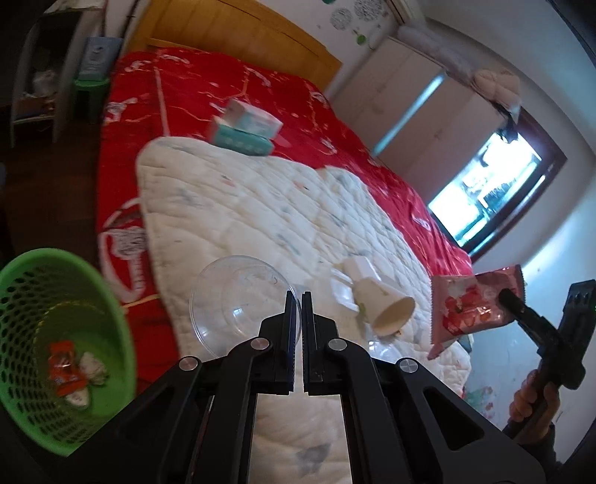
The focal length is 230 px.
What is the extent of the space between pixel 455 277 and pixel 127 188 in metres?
0.494

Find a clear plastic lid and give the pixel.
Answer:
(238, 298)

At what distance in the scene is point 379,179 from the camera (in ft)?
4.194

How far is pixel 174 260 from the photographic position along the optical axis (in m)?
0.224

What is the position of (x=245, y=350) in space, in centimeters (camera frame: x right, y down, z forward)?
(-1.9, 3.8, 7.2)

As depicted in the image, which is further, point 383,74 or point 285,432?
point 383,74

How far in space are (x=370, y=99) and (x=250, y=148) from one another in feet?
6.559

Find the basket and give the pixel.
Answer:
(56, 335)

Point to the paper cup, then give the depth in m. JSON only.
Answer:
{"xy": [387, 309], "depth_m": 0.289}

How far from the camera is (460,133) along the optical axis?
1.454 metres

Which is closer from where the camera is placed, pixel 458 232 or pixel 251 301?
pixel 251 301

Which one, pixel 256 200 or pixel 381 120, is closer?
pixel 256 200

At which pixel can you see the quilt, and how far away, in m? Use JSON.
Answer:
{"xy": [260, 208], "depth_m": 0.358}

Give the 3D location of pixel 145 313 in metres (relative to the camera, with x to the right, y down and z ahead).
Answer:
(-0.180, 0.085, 0.215)

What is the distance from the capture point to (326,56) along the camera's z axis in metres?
1.577

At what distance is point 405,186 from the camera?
54.58 inches

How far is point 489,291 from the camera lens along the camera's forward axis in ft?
0.640

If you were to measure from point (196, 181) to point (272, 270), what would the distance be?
183 millimetres

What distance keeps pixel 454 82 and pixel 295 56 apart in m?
1.446

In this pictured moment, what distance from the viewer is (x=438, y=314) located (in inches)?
8.27

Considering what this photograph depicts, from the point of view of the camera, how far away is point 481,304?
0.193 m
